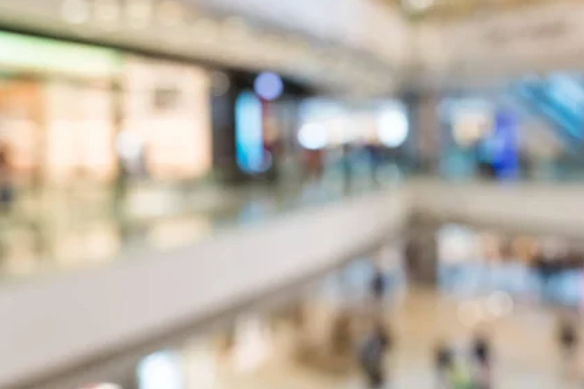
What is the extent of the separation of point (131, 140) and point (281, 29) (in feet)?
12.4

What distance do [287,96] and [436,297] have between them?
6.23 m

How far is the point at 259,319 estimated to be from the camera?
1367 cm

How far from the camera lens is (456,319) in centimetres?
1454

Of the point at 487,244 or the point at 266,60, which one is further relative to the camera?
the point at 487,244

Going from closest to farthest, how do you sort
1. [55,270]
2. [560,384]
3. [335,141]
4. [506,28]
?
[55,270], [560,384], [506,28], [335,141]

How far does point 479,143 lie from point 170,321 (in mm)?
11526

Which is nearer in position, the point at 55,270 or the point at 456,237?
the point at 55,270

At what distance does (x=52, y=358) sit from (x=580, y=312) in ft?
41.6

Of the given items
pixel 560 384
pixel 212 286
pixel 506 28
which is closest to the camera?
pixel 212 286

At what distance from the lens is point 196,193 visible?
8.91 m

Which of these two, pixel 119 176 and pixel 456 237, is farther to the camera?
pixel 456 237

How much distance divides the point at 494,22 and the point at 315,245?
25.2 ft

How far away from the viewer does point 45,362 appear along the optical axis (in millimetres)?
4943

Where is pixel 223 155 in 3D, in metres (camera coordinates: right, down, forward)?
(-1.44, -0.82, 14.02)

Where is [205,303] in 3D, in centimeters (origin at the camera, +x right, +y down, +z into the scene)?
(-88, 112, 683)

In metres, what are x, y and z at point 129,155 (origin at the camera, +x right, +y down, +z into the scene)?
(-2.71, -0.65, 11.07)

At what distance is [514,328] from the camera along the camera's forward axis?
13800mm

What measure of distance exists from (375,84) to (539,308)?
255 inches

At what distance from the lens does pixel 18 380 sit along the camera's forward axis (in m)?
4.78

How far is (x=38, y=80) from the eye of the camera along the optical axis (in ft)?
31.6

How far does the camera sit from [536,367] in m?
11.6

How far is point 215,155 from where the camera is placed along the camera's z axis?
13842 millimetres
